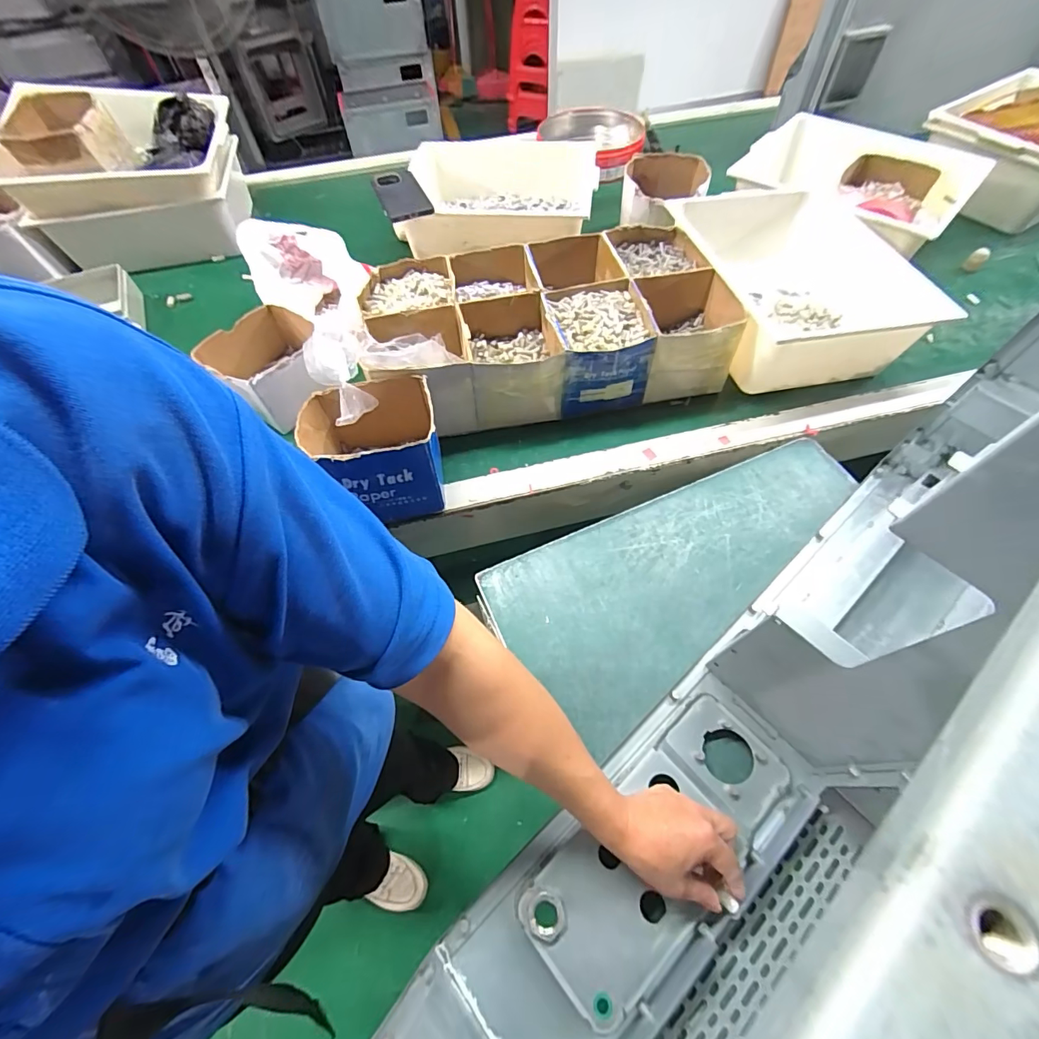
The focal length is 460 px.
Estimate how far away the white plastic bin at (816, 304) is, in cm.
75.1
